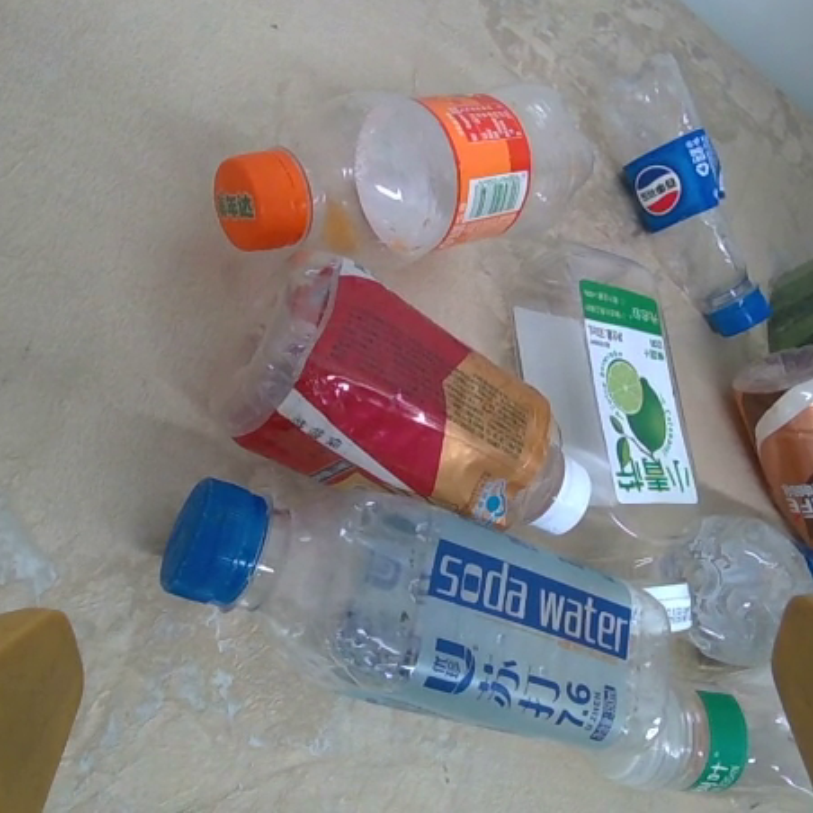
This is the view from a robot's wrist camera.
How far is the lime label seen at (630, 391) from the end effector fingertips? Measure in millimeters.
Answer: approx. 215 millimeters
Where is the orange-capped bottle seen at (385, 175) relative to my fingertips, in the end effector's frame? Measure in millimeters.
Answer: 11 millimeters to the left / 30 millimeters up / 168 millimeters forward
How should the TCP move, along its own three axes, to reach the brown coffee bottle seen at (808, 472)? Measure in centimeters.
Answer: 20.0 centimeters to the right / 12.9 centimeters down / 23.2 centimeters forward
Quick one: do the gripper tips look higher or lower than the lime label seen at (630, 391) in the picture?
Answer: lower
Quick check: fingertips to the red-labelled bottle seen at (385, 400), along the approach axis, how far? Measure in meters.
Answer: approx. 0.104 meters
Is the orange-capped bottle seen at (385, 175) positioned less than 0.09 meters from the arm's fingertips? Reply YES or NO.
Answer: NO
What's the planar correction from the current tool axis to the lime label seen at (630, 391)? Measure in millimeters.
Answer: 87 millimeters to the right / 60 millimeters down
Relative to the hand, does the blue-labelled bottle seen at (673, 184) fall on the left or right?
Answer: right
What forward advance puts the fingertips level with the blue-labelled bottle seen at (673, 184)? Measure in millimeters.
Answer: approx. 312 millimeters
